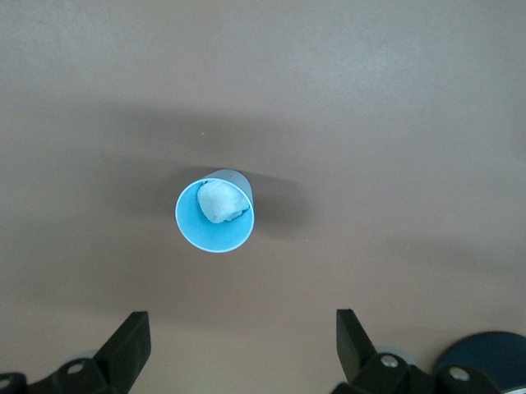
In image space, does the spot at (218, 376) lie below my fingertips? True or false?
true

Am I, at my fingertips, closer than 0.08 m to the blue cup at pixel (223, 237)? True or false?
false

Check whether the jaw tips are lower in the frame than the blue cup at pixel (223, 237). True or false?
true

